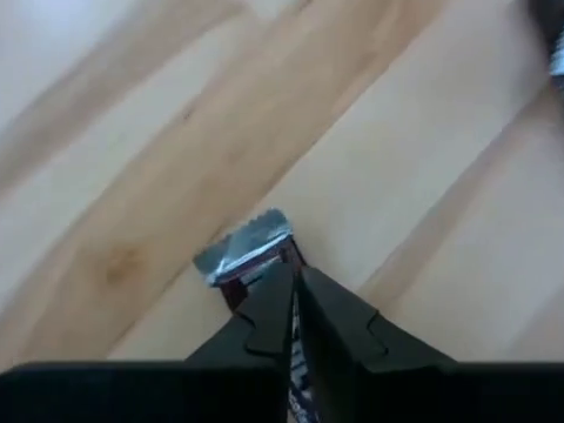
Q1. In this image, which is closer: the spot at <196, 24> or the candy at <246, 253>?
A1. The nearer one is the candy at <246, 253>.

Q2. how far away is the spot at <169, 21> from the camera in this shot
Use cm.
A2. Its depth is about 13.8 cm.

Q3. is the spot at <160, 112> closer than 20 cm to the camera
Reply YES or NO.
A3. YES.

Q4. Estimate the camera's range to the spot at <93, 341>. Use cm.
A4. The spot at <93, 341> sits about 12.2 cm away.

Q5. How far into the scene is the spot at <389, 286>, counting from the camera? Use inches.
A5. Roughly 5.0 in from the viewpoint.

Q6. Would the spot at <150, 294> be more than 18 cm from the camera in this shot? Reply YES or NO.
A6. NO.

